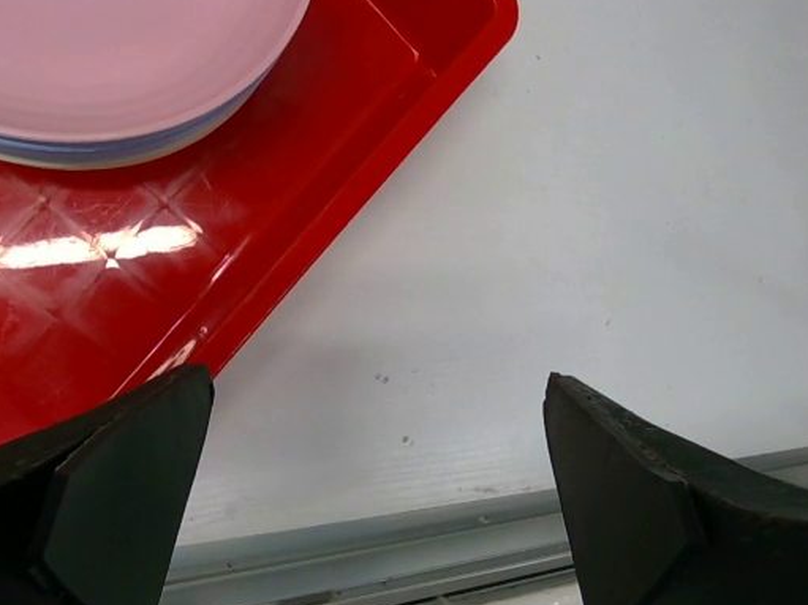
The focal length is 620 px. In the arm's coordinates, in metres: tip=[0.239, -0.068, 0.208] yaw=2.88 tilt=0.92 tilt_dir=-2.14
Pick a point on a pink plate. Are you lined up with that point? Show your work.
Pink plate: at (48, 35)
Spot straight below the gripper: (252, 338)
Gap right in the image ≈ -0.085 m
Gap up in the image ≈ 0.117 m
Image right, in the arm's axes = (cos(yaw), sin(yaw)) = (cos(2.88), sin(2.88)) = (-0.966, 0.259)
Image up, in the arm's axes = (-sin(yaw), cos(yaw)) = (-0.259, -0.966)
Move = gap right * image right + gap up * image up = -0.085 * (-0.966, 0.259) + 0.117 * (-0.259, -0.966) = (0.052, -0.135) m
New position = tip + move = (0.239, -0.068) + (0.052, -0.135) = (0.291, -0.203) m
Distance to move = sqrt(0.052^2 + (-0.135)^2) = 0.145 m
Lined up (within 0.02 m)? 0.145 >= 0.02, so no
